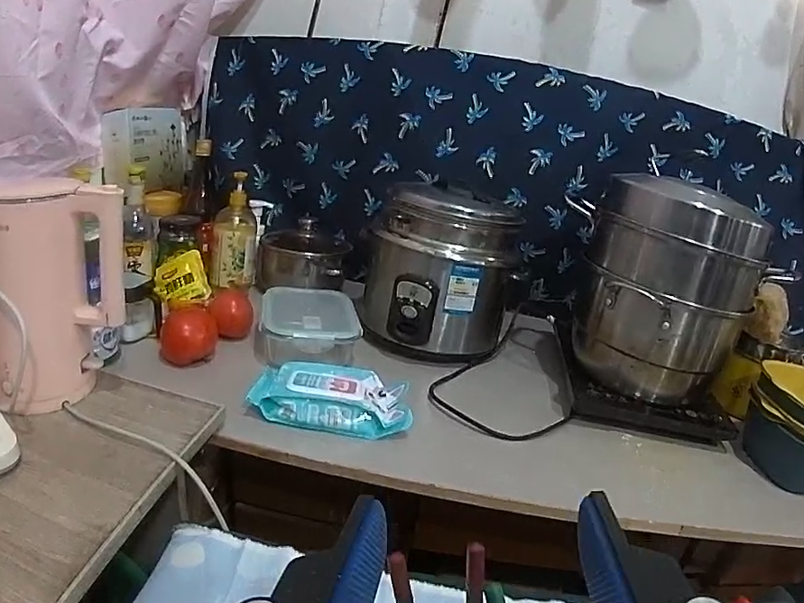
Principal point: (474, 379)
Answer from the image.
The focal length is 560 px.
(1) how far is the wipes pack from the camera along each axis (x forward, y left, z up)? give three numbers in cm.
Solution: (64.7, 17.8, -4.6)
(2) Can you work out the 3D position of the rice cooker relative to the camera? Please use x forward, y left, z up and give the numbers in cm.
Solution: (82.8, 6.1, 11.9)
(3) The camera defines the axes x forward, y left, z up. What's the position of the pink kettle relative to it in cm?
Solution: (44.4, 44.9, 7.3)
